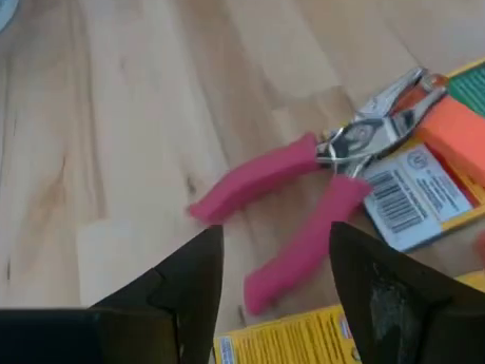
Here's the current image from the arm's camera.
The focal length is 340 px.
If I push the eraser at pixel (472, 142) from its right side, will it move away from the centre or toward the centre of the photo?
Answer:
toward the centre
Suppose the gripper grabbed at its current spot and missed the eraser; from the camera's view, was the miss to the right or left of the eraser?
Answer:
left
